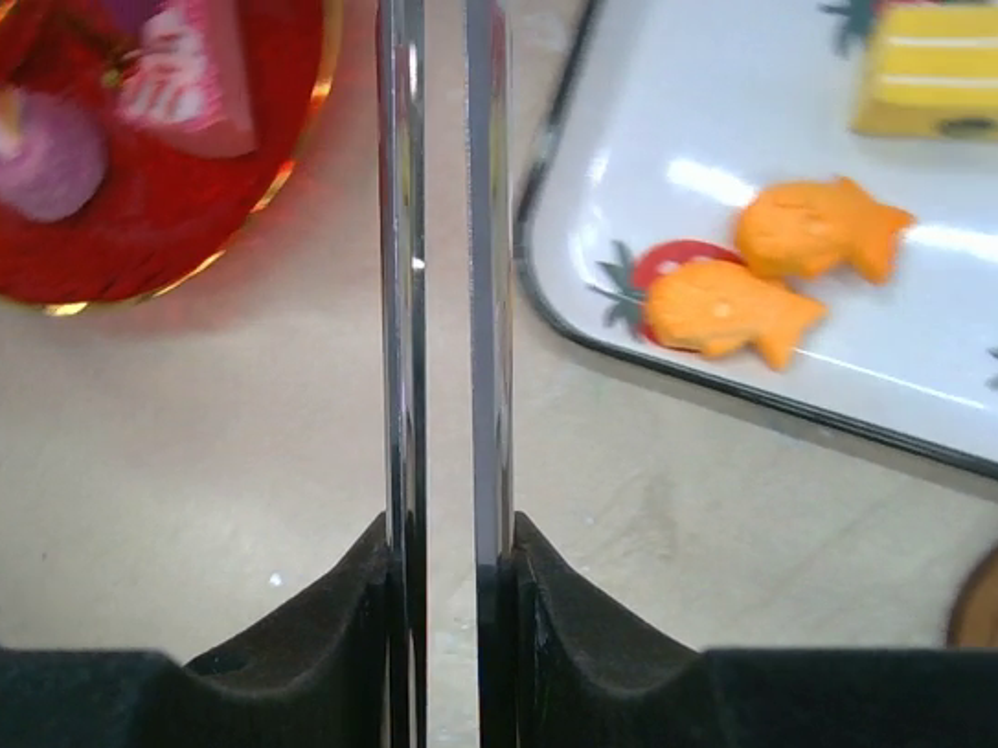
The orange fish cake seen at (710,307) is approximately 3 centimeters in width.
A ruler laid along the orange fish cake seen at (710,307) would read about 6 centimeters.
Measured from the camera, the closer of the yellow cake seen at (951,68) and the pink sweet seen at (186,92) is the yellow cake.
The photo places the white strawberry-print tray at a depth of 27 centimeters.
